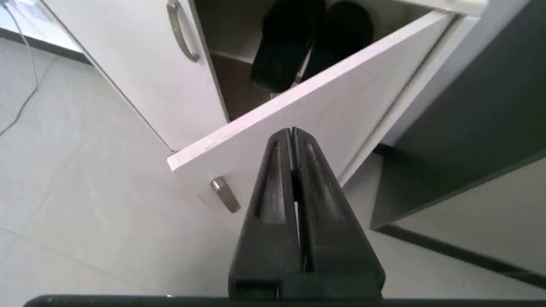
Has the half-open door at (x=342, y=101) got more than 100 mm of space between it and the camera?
Yep
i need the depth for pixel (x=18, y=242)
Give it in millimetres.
Roughly 1054 mm.
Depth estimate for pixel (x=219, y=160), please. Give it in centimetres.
That's 22.9 cm.
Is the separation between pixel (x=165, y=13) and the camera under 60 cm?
Yep
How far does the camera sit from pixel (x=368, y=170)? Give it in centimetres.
About 108.4 cm.
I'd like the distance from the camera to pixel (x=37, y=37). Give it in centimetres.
Roughly 126.6 cm.
